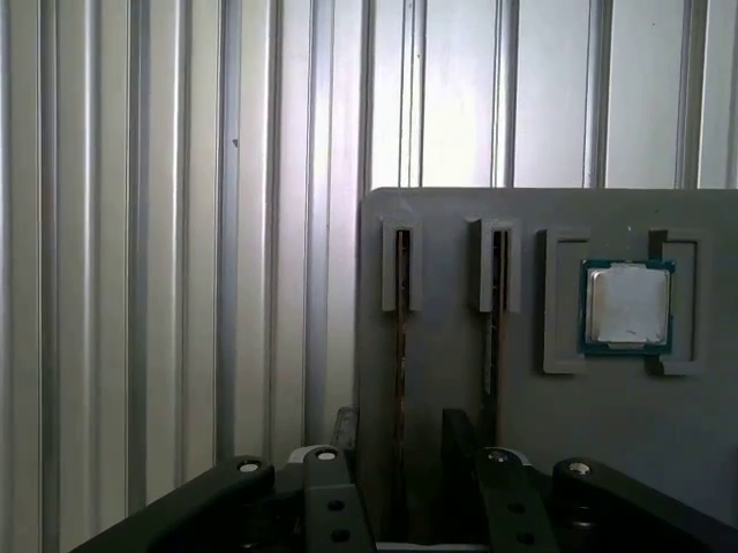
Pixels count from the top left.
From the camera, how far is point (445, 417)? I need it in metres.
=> 0.151
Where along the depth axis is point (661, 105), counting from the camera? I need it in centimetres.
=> 19.1
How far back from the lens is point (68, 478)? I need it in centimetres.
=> 20.4
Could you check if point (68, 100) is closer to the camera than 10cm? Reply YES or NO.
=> NO
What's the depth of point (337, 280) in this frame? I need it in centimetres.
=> 19.7
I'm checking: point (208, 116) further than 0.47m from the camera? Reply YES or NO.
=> NO
